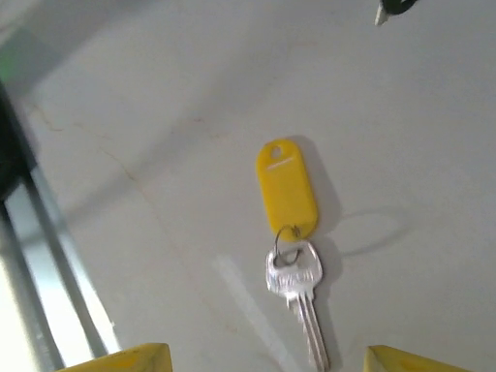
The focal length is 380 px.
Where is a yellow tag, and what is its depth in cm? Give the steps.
Location: (281, 170)
Opposite edges: (263, 197), (309, 184)
Size in pixels = √((309 - 263)² + (197 - 184)²) = 48 px
Physical size ≈ 2.1 cm
Depth = focal length · physical size / size in pixels = 380 · 2.1 / 48 = 16.6 cm
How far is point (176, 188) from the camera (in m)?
0.195
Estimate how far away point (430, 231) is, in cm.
14.0
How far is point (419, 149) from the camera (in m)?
0.147
